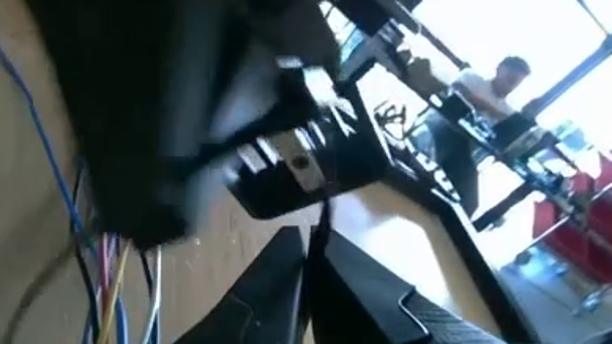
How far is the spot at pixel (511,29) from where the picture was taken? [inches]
122.8

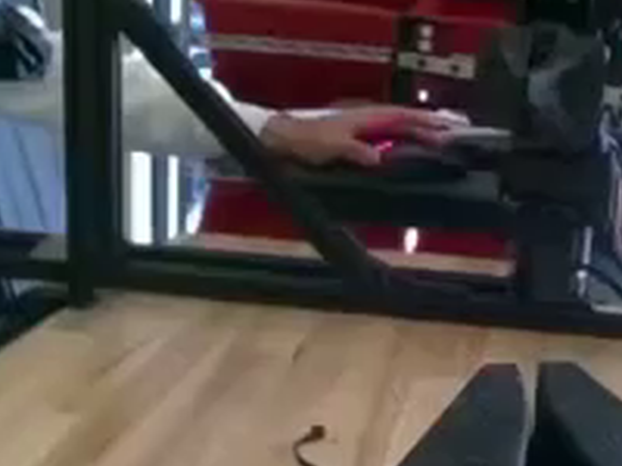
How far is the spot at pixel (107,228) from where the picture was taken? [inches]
31.8

